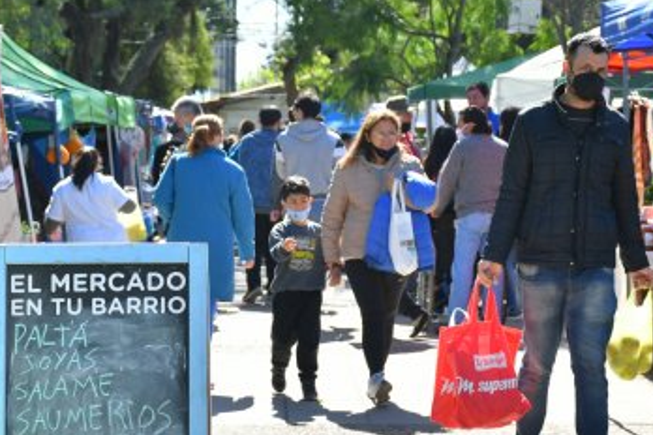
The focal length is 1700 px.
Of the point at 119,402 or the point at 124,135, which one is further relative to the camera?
the point at 124,135

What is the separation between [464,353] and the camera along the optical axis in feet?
25.5

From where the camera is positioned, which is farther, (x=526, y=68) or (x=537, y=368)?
(x=526, y=68)

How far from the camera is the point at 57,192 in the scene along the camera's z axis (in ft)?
39.2

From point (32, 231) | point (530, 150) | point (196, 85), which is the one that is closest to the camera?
point (530, 150)

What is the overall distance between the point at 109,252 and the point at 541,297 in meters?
3.03

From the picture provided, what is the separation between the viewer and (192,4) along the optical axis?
4082cm

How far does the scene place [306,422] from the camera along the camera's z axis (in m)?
9.68

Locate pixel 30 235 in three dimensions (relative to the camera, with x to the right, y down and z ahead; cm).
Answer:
(-252, 15, 1447)

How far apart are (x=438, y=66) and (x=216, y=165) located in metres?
30.0

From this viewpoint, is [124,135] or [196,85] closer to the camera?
[124,135]

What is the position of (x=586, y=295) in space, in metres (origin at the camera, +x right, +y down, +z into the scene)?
(1.16, 0.35, 7.58)

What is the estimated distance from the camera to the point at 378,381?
33.4 feet

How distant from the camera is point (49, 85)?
56.2 feet

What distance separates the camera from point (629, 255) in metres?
7.68

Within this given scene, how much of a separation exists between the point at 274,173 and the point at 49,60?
2138 centimetres

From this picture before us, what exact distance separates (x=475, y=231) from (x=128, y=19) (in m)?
28.3

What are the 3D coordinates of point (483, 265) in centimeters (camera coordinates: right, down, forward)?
(70, 21, 758)

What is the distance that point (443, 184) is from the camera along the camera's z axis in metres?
13.0

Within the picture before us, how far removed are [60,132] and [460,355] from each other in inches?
454

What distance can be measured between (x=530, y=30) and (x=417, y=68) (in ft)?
61.5

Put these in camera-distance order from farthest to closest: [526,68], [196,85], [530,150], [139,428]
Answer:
[196,85], [526,68], [530,150], [139,428]

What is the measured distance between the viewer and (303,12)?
38819 mm
